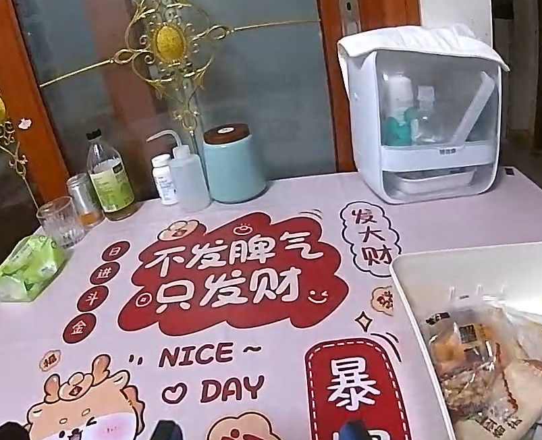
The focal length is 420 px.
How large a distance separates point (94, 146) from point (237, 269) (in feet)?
1.39

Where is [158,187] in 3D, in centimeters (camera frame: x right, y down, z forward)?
(-23.3, -7.5, 85.0)

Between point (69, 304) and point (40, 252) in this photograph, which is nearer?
point (69, 304)

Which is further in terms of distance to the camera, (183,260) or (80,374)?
(183,260)

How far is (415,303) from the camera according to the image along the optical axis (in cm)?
47.4

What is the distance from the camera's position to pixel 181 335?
1.685ft

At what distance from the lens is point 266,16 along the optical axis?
76.5 centimetres

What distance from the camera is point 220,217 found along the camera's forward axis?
779mm

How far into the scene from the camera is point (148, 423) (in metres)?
0.40

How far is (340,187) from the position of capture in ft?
2.68

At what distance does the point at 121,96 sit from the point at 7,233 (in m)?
0.55

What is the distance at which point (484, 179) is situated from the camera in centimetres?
72.3

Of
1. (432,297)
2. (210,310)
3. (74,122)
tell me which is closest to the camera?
(432,297)

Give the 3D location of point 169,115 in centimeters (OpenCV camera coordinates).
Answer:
(-21.4, -23.5, 86.6)

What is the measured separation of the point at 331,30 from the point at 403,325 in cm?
61.2

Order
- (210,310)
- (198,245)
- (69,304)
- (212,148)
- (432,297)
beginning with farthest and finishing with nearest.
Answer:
1. (212,148)
2. (198,245)
3. (69,304)
4. (210,310)
5. (432,297)

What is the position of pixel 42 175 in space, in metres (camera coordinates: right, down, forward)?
(-0.537, -0.133, 0.880)

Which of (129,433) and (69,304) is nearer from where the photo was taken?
(129,433)

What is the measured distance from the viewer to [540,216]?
2.158 ft

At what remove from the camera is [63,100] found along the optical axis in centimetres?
82.9

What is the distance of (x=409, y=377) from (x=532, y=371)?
5.61 inches

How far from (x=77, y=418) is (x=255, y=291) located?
29.2 centimetres

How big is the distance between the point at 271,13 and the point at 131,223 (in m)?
0.52
